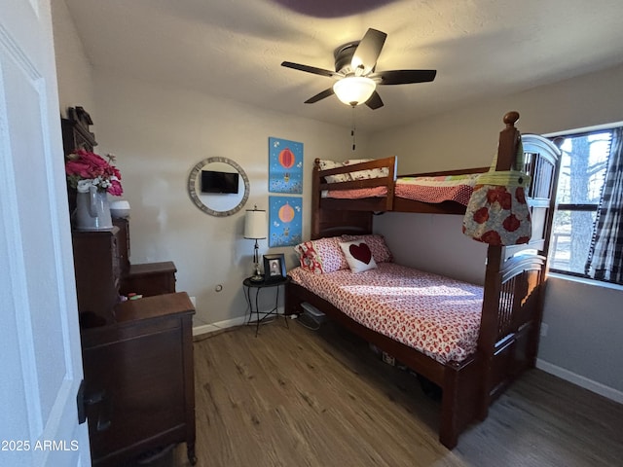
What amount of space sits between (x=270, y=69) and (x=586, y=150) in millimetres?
2610

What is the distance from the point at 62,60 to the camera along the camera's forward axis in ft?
4.52

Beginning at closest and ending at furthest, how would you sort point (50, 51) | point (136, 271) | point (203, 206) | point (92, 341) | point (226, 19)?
point (50, 51), point (92, 341), point (226, 19), point (136, 271), point (203, 206)

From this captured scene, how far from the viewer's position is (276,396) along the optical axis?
6.33 ft

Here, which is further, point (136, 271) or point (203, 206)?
point (203, 206)

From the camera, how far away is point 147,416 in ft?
4.24

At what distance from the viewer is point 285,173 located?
3.12 metres

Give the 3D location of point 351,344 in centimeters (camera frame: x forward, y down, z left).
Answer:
(264, 112, -41)

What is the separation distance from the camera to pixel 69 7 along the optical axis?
1.44 metres

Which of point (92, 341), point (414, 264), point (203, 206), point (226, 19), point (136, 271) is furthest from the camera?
point (414, 264)

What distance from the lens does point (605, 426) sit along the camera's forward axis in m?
1.71

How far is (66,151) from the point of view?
4.11 feet

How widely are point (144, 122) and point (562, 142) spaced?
3.62m

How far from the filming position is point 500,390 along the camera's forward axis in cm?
197

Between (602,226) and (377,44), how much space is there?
221 centimetres

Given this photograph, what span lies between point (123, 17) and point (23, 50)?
1532 mm

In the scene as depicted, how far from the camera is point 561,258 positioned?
2301 mm

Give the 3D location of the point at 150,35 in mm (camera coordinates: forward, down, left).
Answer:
(1674, -1259, 1024)

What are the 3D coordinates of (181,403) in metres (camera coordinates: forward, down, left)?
(1.37, 0.89, 0.68)

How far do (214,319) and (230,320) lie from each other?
17 centimetres

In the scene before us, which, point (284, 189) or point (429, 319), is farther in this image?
point (284, 189)

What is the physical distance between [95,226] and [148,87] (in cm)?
186

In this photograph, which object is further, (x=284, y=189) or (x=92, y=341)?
(x=284, y=189)
